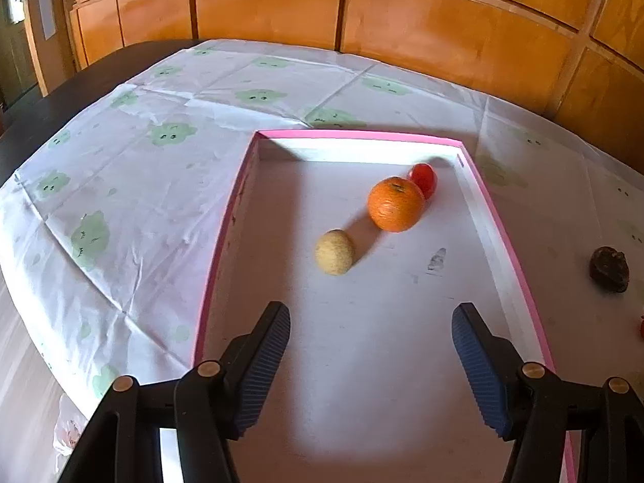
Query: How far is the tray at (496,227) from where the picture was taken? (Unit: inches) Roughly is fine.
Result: About 8 inches.
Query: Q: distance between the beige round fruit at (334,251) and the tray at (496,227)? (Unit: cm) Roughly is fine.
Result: About 12 centimetres.
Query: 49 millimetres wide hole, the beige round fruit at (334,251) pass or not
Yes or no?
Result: Yes.
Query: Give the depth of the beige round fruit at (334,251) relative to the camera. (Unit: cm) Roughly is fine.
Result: About 19 centimetres.
